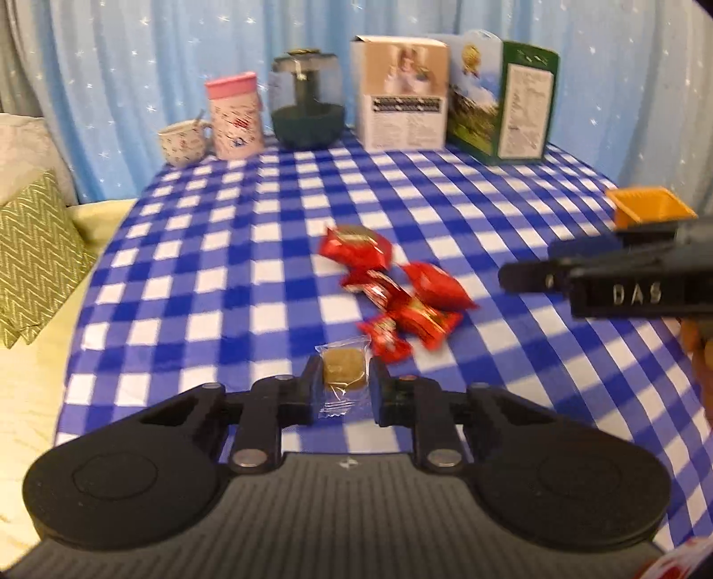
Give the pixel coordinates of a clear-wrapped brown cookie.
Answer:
(342, 372)

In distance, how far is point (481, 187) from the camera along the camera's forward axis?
0.398 m

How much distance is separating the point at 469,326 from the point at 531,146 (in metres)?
0.380

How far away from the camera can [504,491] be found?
0.047 meters

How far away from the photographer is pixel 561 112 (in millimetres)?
668

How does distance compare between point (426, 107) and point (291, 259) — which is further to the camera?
point (426, 107)

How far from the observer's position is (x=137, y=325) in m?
0.240

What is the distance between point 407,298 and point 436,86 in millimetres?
376

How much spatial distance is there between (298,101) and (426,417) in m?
0.530

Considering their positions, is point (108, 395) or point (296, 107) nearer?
point (108, 395)

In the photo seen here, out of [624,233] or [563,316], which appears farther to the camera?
[563,316]

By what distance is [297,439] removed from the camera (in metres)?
0.179

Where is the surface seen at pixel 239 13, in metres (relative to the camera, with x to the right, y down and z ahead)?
(-0.249, -0.617, 0.548)

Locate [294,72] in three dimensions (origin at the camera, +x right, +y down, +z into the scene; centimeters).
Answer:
(-8.2, -32.5, 43.8)

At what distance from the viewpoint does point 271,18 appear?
566 mm

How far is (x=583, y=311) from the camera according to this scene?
0.372 feet

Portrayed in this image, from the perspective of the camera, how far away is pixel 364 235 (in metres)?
0.276

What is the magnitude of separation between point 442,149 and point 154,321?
47.9cm
